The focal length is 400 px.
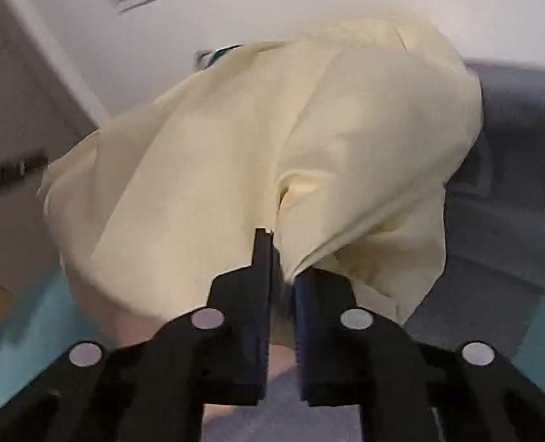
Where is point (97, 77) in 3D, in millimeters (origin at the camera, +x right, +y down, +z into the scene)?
(-505, -391, 1005)

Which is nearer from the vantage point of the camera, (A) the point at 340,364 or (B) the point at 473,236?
(A) the point at 340,364

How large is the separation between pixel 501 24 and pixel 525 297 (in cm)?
15.5

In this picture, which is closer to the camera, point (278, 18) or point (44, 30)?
point (278, 18)

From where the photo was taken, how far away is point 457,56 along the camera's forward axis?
22.2 centimetres

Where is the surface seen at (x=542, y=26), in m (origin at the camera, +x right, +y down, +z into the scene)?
(0.152, -0.101, 0.164)

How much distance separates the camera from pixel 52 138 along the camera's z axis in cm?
114.2

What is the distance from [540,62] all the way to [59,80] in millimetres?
1292

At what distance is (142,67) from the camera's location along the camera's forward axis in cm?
68.6

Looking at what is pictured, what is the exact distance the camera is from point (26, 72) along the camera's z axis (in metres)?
1.02

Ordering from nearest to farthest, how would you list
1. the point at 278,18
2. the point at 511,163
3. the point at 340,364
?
the point at 340,364 → the point at 511,163 → the point at 278,18

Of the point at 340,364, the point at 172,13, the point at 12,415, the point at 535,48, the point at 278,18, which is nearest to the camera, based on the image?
the point at 12,415

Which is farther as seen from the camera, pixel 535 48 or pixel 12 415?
pixel 535 48

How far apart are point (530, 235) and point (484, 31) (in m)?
0.12

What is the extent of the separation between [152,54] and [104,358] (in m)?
0.64

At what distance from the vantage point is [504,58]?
0.656 ft

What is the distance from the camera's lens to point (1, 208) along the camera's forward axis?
3.447 ft

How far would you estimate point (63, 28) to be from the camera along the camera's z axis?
3.067 ft

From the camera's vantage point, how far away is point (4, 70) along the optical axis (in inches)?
38.30

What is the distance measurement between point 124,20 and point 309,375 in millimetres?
671

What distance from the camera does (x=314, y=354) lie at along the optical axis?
0.256 feet

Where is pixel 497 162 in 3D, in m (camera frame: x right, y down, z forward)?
(0.142, -0.032, 0.220)

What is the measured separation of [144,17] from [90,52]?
0.48 metres
